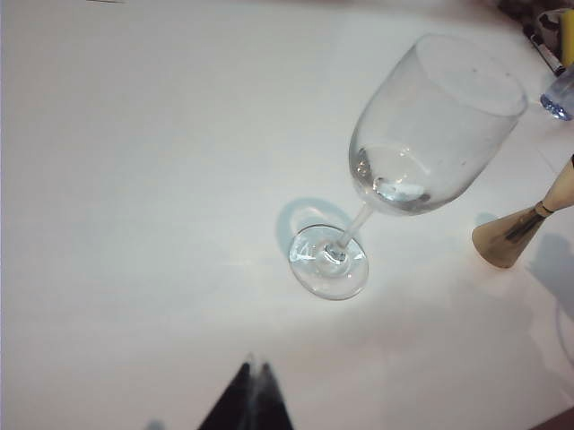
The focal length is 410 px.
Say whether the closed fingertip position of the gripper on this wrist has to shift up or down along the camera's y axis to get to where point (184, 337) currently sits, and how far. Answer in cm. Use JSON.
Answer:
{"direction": "down", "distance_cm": 4.7}

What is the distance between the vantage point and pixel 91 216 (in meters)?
0.316

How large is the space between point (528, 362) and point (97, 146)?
424 mm

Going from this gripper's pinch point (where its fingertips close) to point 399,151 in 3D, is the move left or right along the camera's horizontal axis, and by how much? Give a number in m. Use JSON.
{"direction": "right", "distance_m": 0.066}

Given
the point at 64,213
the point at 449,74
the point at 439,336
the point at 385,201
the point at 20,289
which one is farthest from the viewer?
the point at 439,336

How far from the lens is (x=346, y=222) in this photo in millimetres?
391

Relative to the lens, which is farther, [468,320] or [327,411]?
[468,320]

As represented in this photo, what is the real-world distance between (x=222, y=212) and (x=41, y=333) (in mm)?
157

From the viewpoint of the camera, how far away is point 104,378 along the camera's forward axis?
25.8 cm

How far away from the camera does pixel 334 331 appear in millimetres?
324

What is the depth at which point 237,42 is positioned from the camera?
19.67 inches

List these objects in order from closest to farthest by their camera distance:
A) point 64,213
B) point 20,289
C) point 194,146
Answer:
point 20,289 < point 64,213 < point 194,146

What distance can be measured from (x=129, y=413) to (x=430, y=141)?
9.34 inches

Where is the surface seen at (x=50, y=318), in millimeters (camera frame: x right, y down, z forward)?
(-159, 67, 267)

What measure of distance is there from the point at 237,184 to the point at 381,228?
0.147 metres

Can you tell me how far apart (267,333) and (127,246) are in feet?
0.410

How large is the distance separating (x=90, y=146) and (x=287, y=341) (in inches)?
9.22

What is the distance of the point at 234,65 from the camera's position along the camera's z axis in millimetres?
473

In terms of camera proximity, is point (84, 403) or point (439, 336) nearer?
point (84, 403)

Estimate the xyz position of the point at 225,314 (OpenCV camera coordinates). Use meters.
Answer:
(-0.052, 0.074, 0.304)

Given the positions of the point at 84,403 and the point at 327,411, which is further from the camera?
the point at 327,411

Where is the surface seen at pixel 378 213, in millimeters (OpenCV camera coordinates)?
(84, -2, 410)

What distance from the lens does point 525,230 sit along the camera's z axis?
15.23 inches

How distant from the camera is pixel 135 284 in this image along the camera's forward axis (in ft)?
0.972

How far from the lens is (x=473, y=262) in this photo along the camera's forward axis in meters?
0.413

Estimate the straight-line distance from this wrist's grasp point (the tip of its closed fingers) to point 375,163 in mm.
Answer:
163

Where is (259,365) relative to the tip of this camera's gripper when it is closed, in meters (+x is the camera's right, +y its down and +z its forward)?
(-0.016, 0.069, 0.196)
